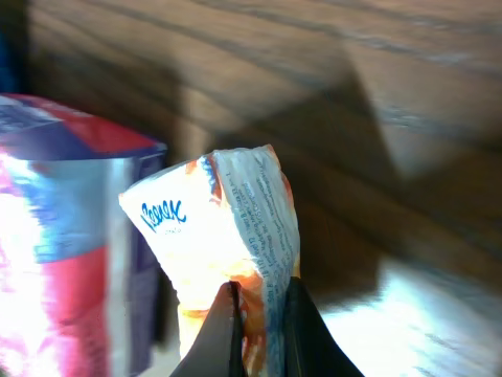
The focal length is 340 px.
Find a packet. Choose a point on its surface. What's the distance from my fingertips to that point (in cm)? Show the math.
Where the fingertips would meet: at (253, 311), depth ≈ 9.5 cm
Packet: at (209, 209), depth ≈ 8.1 cm
Ahead = object depth - fingertip depth = 8.1 - 9.5 = -1.4 cm
Right of the fingertips ≈ -1.0 cm
Down from the fingertips ≈ -2.9 cm
Total distance = √(ahead² + right² + down²) = √((-1.4)² + (-1.0)² + (-2.9)²) = 3.4 cm
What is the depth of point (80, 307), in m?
0.127
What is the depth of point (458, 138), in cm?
8.3
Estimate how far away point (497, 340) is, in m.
0.087
